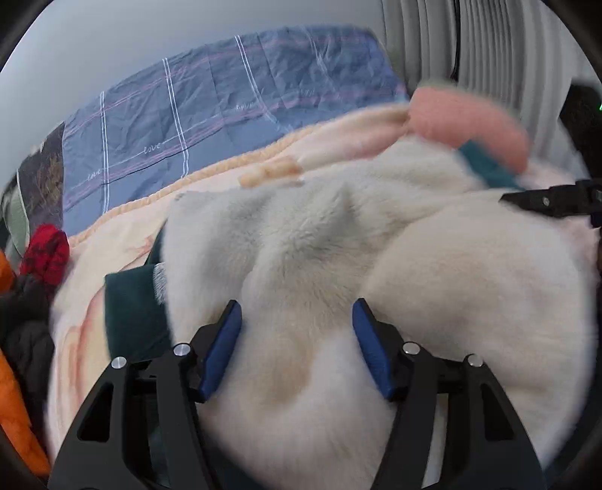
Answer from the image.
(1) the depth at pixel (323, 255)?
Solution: 12.7 cm.
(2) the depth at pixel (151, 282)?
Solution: 16.0 cm.
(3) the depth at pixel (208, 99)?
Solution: 68.4 cm.
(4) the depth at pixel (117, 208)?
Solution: 46.2 cm.
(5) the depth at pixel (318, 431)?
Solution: 6.3 cm.
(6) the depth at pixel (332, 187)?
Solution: 15.7 cm.
